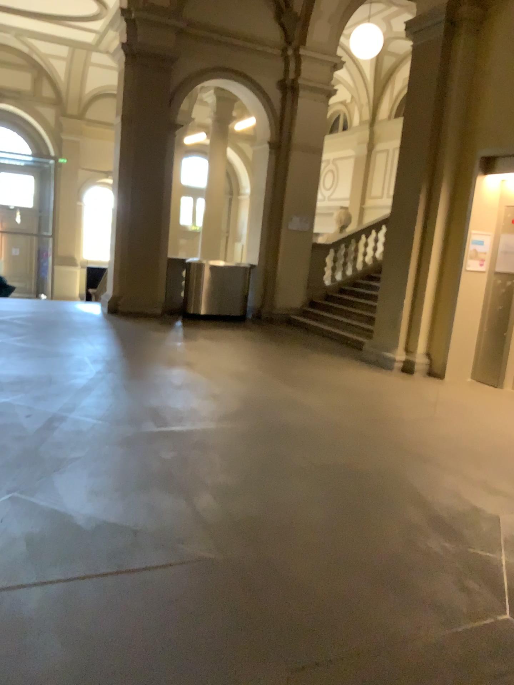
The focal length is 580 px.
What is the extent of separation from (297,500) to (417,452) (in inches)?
54.6

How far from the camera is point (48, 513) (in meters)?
2.82

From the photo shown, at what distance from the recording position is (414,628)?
2.24 m

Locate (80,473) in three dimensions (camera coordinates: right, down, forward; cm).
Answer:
(-102, 77, 331)

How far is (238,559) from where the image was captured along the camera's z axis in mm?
2586

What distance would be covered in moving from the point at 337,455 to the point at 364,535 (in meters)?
1.11

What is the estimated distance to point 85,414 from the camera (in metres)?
4.32

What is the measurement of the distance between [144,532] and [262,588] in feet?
2.20

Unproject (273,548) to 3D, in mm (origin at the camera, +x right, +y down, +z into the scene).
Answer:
(70, 978, 2703)

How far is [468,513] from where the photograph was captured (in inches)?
129

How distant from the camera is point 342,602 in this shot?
2354 mm

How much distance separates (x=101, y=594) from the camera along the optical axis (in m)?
2.25

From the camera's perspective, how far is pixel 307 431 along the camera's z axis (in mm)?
4469

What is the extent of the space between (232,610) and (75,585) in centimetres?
64

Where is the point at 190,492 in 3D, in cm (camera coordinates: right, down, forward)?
(-38, 85, 321)

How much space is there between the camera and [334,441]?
14.1 feet
